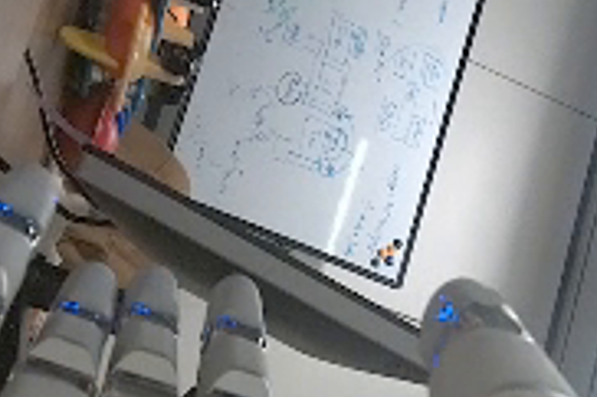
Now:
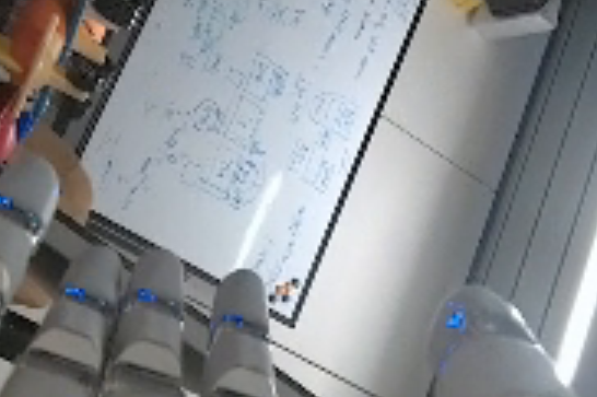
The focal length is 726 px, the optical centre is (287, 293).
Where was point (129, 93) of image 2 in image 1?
[214, 76]
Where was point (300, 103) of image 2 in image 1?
[383, 60]
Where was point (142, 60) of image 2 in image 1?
[222, 42]
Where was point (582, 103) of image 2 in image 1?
out of view
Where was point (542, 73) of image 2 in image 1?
out of view
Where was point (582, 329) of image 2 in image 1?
out of view
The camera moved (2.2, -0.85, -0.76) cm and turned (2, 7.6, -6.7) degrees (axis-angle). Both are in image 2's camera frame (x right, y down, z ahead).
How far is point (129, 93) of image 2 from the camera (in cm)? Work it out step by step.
Same point in image 1: (214, 76)
Lens distortion: small, but non-square pixels can throw off triangulation
Depth ≈ 202.5 cm
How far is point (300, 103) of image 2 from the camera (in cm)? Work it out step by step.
Same point in image 1: (383, 60)
Lens distortion: small, but non-square pixels can throw off triangulation
Depth ≈ 220.1 cm
